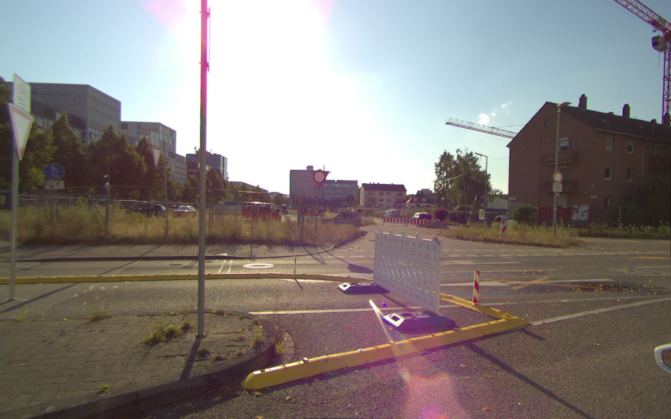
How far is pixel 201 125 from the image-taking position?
343cm

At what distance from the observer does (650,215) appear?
30995 mm

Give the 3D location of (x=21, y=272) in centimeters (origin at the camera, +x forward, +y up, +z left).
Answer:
(697, -118, 641)

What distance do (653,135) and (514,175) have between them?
14.0m

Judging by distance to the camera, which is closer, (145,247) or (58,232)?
(145,247)

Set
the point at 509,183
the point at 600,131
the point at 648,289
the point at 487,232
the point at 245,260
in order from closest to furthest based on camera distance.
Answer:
the point at 648,289, the point at 245,260, the point at 487,232, the point at 600,131, the point at 509,183

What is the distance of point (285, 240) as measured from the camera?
13429 mm

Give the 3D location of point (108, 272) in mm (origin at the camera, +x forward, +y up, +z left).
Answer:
(6783, -1146, 4526)

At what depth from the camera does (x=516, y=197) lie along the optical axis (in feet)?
132

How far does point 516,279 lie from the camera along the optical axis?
7627 millimetres

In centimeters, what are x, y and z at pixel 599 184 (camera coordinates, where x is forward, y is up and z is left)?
(3383, 263, -2573)

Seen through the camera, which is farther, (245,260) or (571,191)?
(571,191)

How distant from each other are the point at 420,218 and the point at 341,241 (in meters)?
25.3

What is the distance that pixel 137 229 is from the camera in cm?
1270

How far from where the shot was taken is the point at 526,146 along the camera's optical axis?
128ft

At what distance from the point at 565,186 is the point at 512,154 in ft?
26.9

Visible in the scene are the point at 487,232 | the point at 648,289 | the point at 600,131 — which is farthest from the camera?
the point at 600,131

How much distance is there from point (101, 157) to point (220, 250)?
5011cm

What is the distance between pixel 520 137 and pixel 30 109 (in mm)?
43600

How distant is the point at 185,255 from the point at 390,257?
6.79 metres

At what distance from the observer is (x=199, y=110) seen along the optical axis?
347 centimetres

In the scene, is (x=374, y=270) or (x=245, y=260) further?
(x=245, y=260)

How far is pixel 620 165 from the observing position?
115 feet
